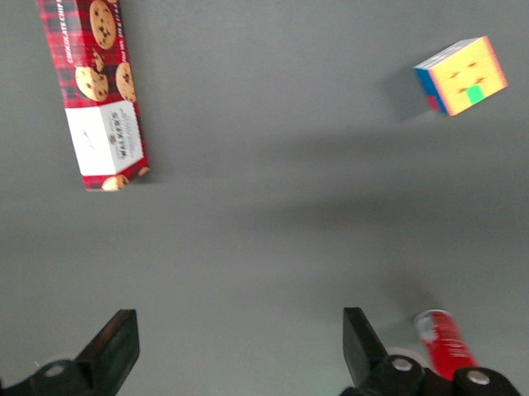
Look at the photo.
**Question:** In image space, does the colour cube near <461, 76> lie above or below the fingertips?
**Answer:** above

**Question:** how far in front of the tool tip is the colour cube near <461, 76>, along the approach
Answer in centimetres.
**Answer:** approx. 21.6 cm

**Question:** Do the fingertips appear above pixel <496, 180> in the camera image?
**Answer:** no

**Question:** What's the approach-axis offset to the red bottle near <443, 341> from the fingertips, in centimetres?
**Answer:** approx. 26.7 cm

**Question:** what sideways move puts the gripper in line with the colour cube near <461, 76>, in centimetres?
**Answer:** right: 21.4 cm

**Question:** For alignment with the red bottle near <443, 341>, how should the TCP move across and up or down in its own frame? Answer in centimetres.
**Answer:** right: 24.9 cm and down: 18.5 cm

